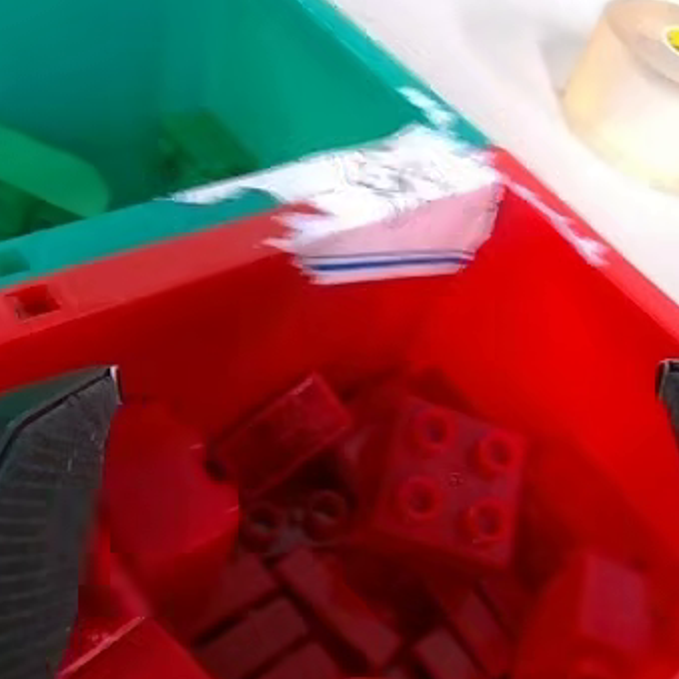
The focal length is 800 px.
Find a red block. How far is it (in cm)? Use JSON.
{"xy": [315, 579], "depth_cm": 16.8}
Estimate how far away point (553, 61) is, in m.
0.443
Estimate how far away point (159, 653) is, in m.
0.127
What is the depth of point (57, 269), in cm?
13.1
